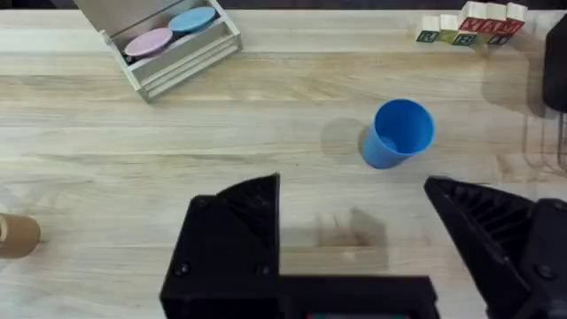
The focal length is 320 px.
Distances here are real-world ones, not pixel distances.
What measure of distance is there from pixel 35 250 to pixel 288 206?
0.39 metres

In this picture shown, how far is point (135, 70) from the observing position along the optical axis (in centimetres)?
53.8

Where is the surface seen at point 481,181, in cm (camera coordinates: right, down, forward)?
(30.0, 2.7, 48.3)

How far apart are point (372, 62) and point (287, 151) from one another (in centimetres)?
21.5

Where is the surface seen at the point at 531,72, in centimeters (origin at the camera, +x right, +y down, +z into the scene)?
(41.6, -15.1, 53.6)

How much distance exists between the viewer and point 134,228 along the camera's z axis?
494mm

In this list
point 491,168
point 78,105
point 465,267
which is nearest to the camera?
point 465,267

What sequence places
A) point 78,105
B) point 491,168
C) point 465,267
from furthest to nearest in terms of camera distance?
point 78,105 → point 491,168 → point 465,267

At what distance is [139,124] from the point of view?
1.774 feet

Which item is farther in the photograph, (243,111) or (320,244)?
(243,111)

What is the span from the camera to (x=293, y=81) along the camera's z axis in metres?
0.54

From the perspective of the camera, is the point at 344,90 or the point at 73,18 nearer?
the point at 344,90

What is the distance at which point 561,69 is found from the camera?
0.45 m

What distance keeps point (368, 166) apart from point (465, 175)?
14.6cm

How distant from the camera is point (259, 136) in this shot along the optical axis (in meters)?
0.51

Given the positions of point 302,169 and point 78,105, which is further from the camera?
point 78,105

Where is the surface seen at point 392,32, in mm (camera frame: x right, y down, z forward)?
(195, -227, 563)

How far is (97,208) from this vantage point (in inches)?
19.88

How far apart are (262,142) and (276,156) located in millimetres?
32

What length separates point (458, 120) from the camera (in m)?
0.51

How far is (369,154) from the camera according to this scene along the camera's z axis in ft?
1.51

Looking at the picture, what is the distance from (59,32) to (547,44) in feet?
2.73

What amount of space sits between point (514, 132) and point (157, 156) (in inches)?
22.36
